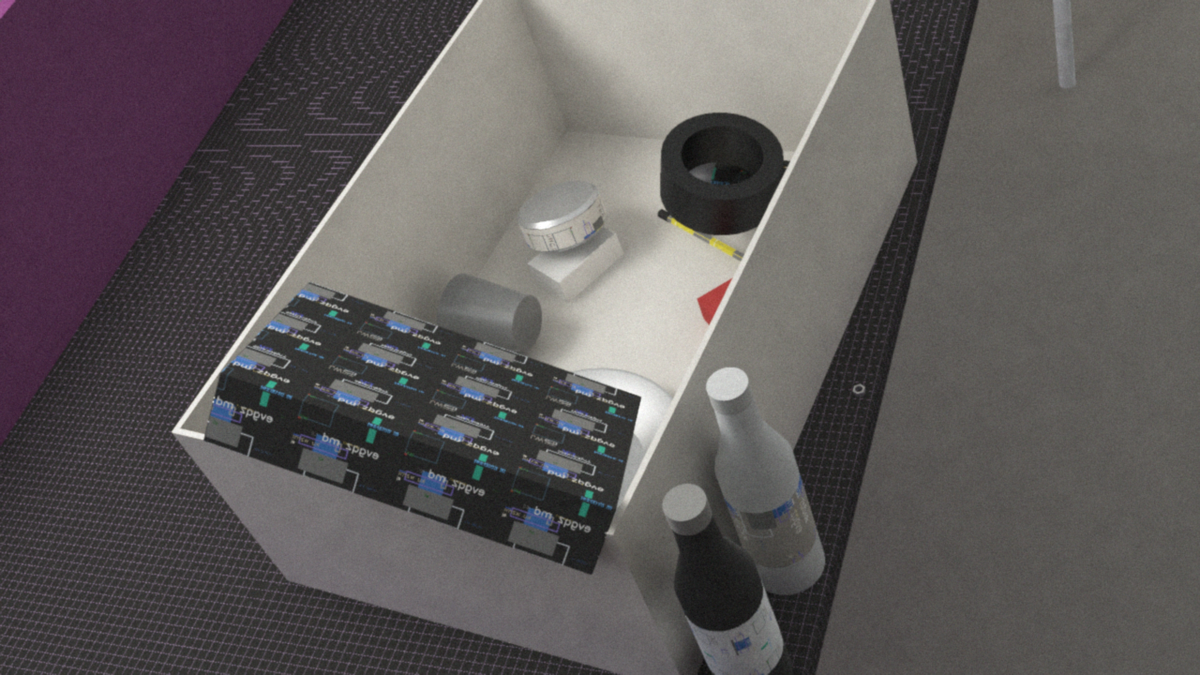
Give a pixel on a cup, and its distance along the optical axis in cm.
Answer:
(490,313), 141.8 cm

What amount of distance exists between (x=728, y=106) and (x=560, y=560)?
65.3cm

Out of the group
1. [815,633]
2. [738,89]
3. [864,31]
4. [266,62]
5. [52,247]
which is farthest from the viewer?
[266,62]

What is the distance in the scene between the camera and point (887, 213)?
1433 millimetres

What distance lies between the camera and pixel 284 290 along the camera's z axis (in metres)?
1.293

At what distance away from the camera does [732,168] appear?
1471mm

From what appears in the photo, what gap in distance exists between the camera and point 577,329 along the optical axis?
1.465 metres

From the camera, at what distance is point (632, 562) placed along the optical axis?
105.2 cm

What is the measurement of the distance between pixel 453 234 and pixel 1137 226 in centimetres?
137.7

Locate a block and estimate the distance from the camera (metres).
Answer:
[576,264], 1.480 metres

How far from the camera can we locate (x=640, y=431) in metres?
1.350

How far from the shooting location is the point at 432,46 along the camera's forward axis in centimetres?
185.9

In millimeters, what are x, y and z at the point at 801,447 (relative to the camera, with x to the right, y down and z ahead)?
(172, 94, 1301)

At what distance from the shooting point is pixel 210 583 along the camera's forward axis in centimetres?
138.5

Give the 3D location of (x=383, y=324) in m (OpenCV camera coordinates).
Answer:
(-0.167, -0.010, 1.175)

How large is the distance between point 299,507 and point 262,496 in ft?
0.119

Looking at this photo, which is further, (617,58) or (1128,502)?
(1128,502)

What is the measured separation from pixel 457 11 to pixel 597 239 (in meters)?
0.536

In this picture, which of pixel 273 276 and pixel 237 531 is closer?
pixel 237 531
